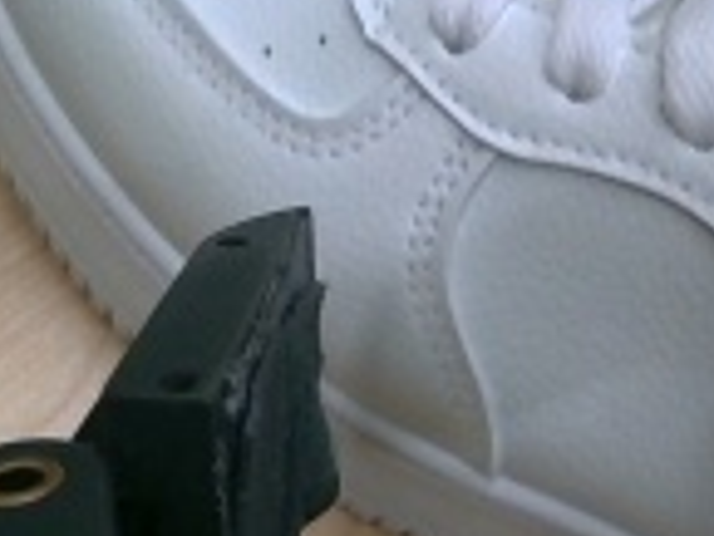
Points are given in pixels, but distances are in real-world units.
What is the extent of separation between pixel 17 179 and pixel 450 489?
0.084 m

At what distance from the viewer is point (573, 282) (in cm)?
13.4

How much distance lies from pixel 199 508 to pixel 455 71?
0.249 feet

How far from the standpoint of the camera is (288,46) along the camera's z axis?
5.56 inches

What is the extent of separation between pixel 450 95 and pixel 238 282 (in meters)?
0.053

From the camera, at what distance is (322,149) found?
13.9 centimetres

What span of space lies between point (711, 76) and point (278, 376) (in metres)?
0.067

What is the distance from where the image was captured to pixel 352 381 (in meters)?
0.145

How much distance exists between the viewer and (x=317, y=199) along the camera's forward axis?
0.140m

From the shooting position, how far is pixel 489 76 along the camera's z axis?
13.3 centimetres

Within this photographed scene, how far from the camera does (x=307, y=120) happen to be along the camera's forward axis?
139 millimetres

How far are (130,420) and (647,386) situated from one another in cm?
8.0

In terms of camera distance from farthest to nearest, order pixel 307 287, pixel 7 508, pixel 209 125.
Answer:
pixel 209 125
pixel 307 287
pixel 7 508

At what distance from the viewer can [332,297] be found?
0.141 m

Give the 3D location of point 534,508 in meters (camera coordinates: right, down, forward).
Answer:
(0.025, 0.034, 0.148)

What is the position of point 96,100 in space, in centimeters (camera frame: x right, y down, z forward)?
(-3.5, -2.3, 15.0)

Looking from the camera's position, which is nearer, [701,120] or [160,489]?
[160,489]

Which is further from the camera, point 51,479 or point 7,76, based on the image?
point 7,76

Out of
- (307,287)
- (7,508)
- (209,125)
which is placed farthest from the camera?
(209,125)

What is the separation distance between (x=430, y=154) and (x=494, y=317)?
0.074ft

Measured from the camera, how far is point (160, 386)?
0.254 feet

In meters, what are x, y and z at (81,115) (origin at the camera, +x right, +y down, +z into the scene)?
(-0.038, -0.021, 0.154)

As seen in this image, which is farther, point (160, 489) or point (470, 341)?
point (470, 341)
